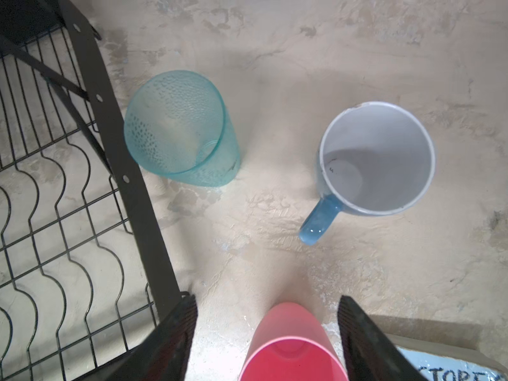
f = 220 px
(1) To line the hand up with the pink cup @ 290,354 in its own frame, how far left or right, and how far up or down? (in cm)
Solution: Shift 2.5 cm to the right and 16.8 cm down.
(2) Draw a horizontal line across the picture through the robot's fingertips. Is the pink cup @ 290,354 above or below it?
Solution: The pink cup @ 290,354 appears below the robot's fingertips in the picture.
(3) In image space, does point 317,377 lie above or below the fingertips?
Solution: In the image, point 317,377 is below the fingertips.
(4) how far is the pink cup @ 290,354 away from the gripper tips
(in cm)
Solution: Distance is 18.5 cm.
